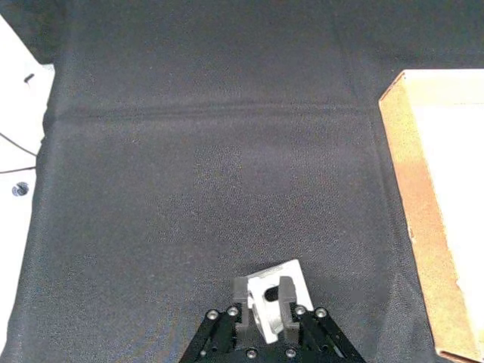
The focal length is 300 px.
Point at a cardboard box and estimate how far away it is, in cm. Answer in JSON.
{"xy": [432, 109], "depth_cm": 25.9}
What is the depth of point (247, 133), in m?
0.241
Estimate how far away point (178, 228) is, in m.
0.214
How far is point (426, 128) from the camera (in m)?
0.253
